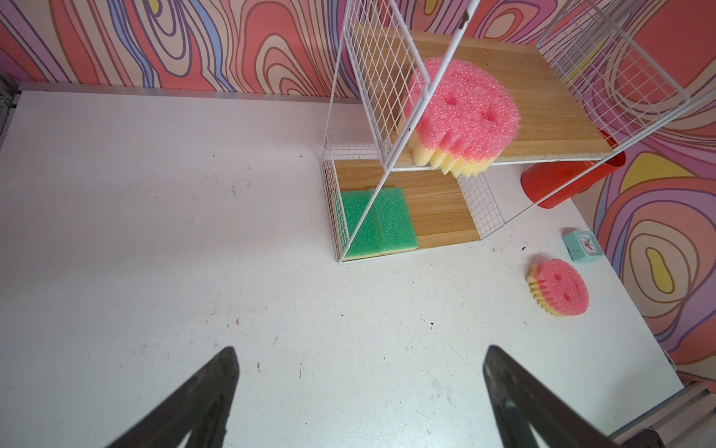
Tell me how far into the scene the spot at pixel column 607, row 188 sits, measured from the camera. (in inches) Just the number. 24.4
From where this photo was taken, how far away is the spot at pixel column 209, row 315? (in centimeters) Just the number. 34.4
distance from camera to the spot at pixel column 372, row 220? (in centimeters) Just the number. 43.4
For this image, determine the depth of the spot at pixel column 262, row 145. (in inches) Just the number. 19.0
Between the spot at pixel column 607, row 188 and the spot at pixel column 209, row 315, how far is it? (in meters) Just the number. 0.890
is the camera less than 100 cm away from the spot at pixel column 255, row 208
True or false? true
